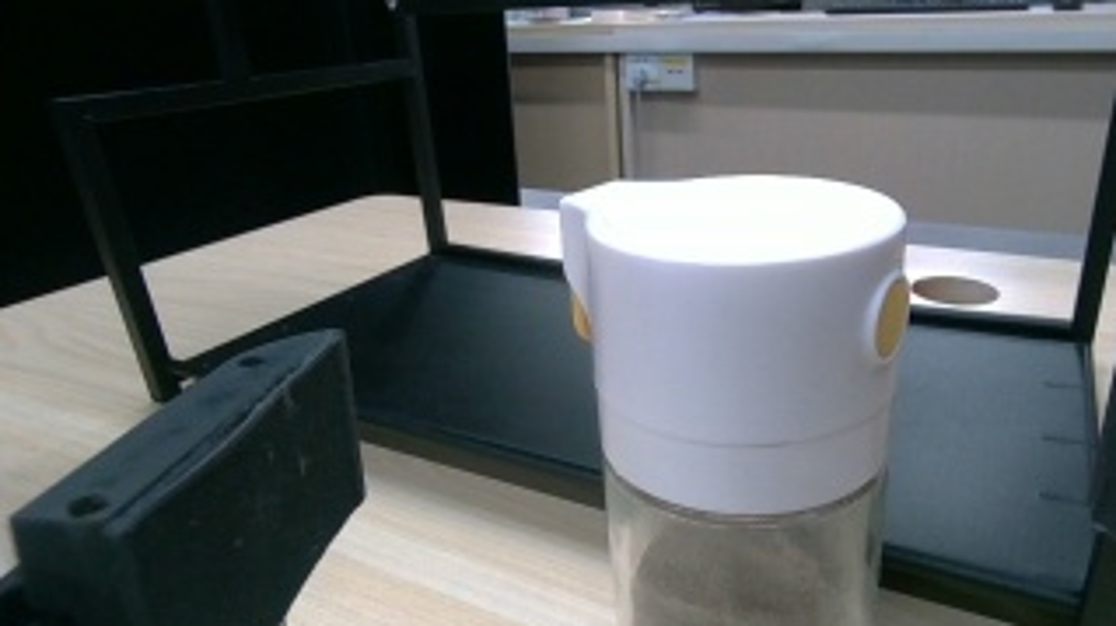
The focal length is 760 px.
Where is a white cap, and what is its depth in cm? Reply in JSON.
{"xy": [736, 271], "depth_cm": 12.1}
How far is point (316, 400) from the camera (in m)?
0.083
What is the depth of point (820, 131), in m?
1.777
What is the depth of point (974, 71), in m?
1.578
